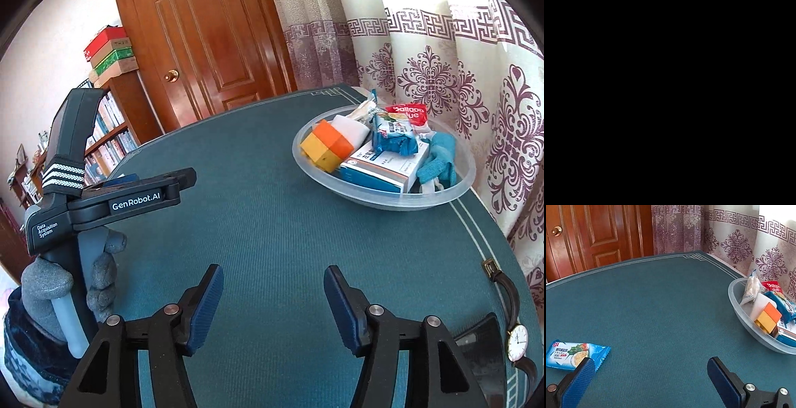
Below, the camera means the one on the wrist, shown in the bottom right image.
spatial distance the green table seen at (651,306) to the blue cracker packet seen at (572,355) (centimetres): 16.6
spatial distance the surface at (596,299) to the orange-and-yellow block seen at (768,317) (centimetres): 33.3
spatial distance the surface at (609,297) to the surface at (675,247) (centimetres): 40.1
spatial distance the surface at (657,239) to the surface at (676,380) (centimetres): 67.2
